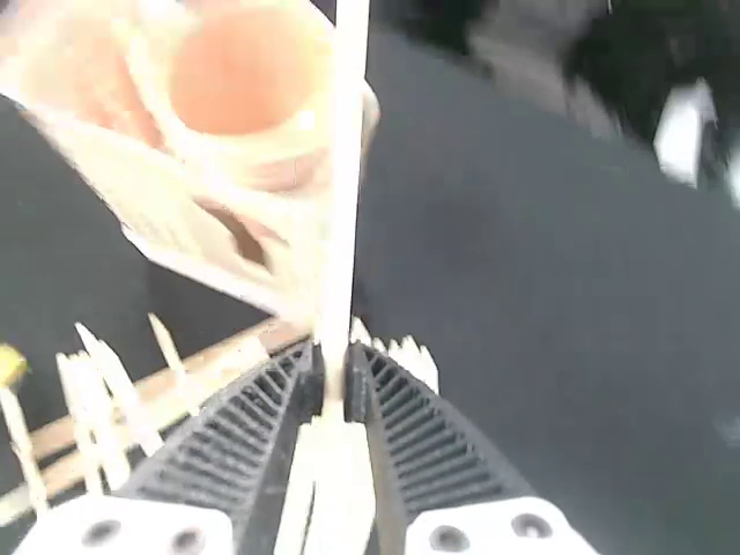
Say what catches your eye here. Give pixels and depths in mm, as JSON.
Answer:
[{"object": "basket", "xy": [139, 219], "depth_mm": 303}, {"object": "cups", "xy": [238, 74], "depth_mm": 240}]

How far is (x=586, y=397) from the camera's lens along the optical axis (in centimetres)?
35.0

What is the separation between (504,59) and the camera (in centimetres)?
110.3

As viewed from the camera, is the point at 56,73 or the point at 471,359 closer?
the point at 56,73

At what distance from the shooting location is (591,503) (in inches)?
12.99

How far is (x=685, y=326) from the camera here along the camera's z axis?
1.209 ft

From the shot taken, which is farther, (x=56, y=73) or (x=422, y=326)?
(x=422, y=326)

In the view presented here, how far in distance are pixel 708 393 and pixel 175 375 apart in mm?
354

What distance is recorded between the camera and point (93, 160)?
0.804 ft

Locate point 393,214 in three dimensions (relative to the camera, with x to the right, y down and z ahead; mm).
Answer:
(22, -40, 382)

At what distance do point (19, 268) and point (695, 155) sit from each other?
0.989m

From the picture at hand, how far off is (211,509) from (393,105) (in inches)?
14.67

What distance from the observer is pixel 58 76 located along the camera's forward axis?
25.2 cm

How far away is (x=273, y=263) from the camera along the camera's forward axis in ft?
0.942

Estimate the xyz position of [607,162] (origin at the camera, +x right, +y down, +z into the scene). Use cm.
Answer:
(18.8, -8.3, 40.6)

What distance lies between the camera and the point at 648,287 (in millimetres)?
376

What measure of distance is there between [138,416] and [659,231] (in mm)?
383
